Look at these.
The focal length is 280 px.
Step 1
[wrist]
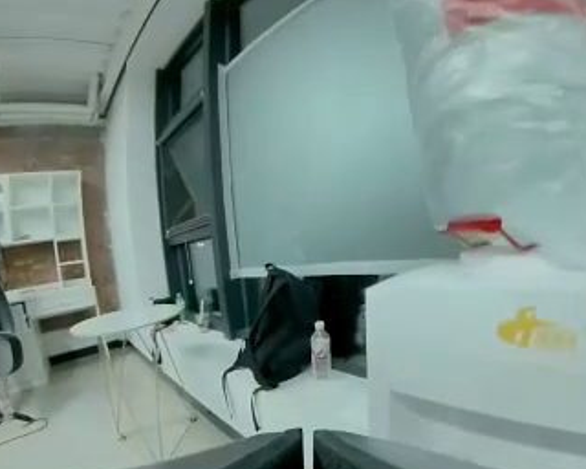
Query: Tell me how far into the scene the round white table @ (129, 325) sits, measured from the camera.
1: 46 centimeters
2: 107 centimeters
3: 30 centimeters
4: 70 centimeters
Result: 2: 107 centimeters
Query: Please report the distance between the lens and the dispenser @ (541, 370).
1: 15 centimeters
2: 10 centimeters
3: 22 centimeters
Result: 1: 15 centimeters
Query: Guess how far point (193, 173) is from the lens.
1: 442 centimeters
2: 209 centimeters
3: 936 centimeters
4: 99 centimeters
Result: 2: 209 centimeters
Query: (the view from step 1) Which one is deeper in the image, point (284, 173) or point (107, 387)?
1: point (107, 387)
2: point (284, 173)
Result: 1: point (107, 387)
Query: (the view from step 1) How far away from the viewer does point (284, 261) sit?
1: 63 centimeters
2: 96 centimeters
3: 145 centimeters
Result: 3: 145 centimeters
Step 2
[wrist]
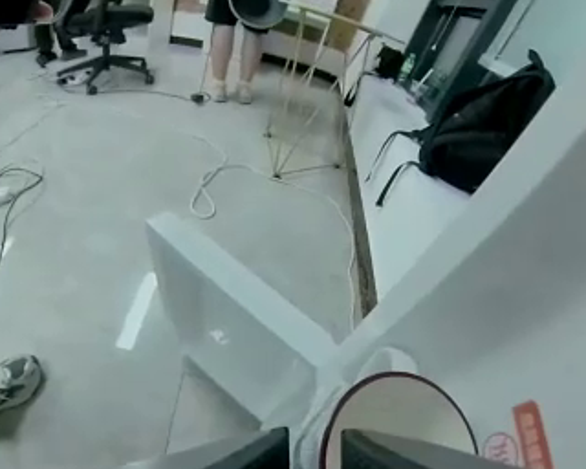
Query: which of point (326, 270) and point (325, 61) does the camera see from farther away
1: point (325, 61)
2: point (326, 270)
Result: 1: point (325, 61)
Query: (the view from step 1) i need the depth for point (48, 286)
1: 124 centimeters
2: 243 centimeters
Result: 2: 243 centimeters
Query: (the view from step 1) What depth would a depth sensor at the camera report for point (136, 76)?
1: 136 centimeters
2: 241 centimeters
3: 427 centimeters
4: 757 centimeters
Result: 2: 241 centimeters
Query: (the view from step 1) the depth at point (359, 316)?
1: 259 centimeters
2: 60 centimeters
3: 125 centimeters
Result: 3: 125 centimeters
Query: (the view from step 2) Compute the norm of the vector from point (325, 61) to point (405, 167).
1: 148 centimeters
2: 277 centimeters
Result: 2: 277 centimeters
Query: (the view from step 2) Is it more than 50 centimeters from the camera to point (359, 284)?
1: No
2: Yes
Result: 2: Yes
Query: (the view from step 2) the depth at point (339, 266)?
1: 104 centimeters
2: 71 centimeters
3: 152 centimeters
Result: 1: 104 centimeters
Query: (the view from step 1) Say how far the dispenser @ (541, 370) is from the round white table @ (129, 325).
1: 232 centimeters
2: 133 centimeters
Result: 2: 133 centimeters
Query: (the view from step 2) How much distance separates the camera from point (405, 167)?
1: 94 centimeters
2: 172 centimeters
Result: 1: 94 centimeters
